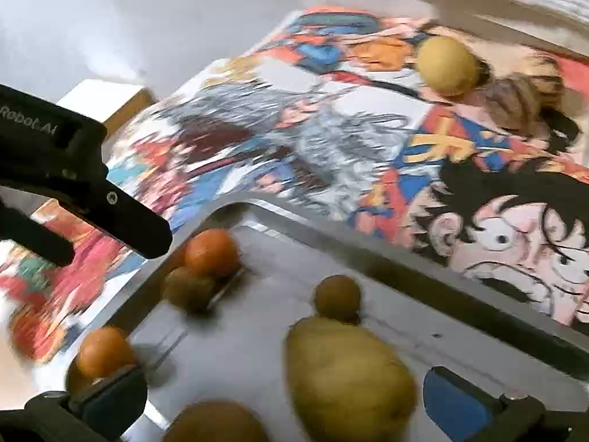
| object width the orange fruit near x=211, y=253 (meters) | 0.03 |
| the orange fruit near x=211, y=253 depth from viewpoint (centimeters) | 27 |
